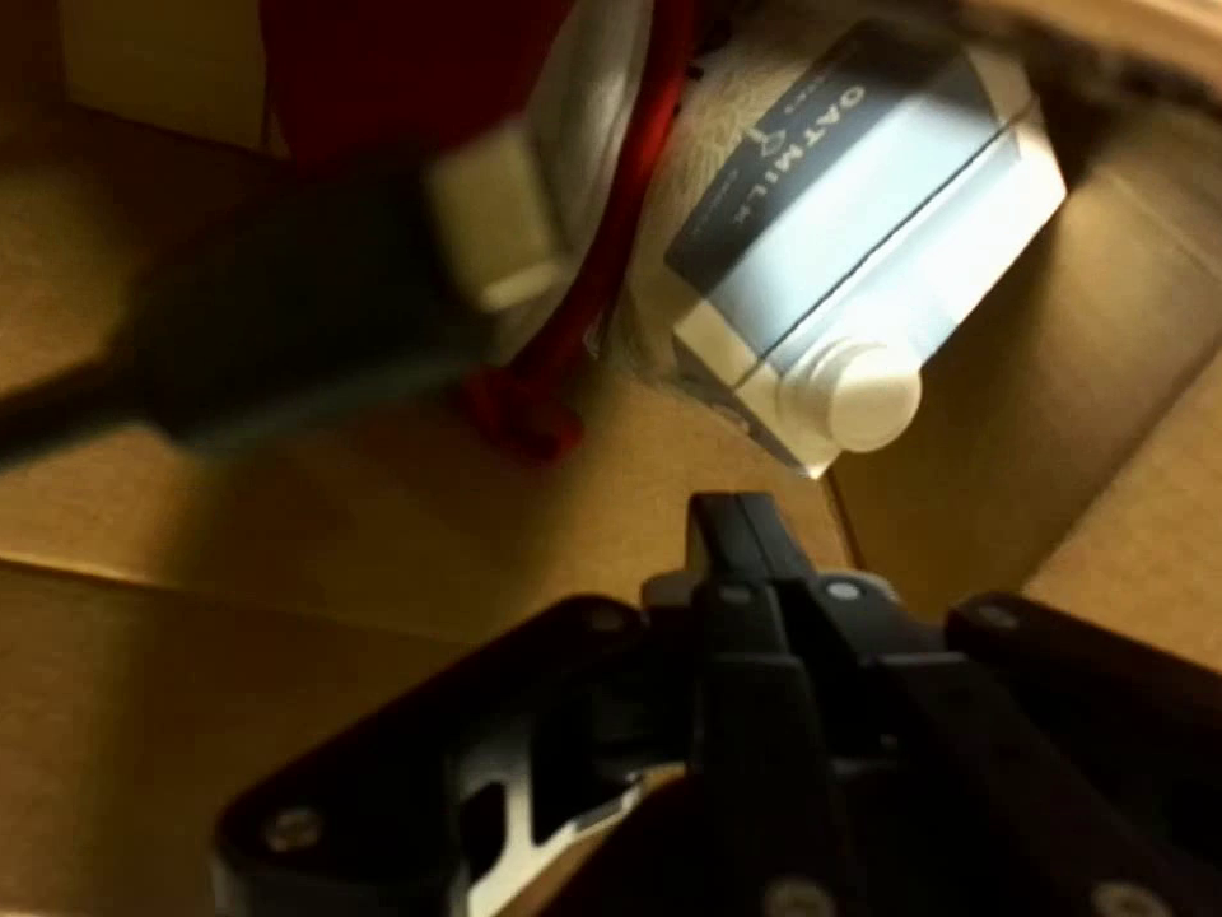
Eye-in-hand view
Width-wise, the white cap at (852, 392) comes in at 2.7 centimeters.
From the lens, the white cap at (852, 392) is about 21.1 centimeters away.
